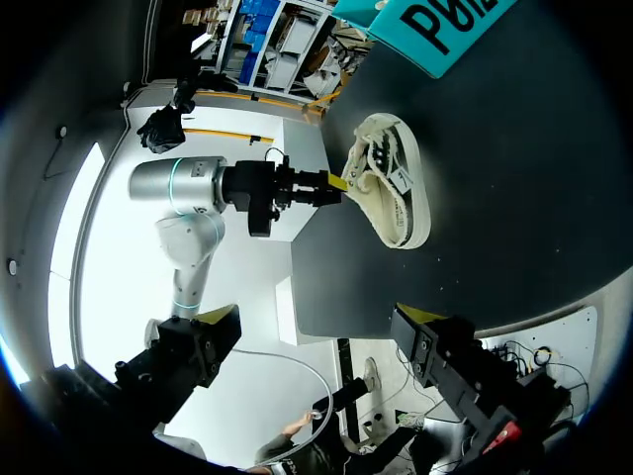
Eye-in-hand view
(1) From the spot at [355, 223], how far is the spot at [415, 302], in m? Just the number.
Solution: 0.227
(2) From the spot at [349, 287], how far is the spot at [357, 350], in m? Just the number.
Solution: 1.402
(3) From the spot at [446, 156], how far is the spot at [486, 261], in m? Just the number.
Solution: 0.160
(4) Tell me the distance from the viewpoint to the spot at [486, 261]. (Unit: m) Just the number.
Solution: 0.193
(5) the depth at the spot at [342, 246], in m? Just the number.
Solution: 0.506
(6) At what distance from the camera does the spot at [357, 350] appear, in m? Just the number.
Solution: 1.549
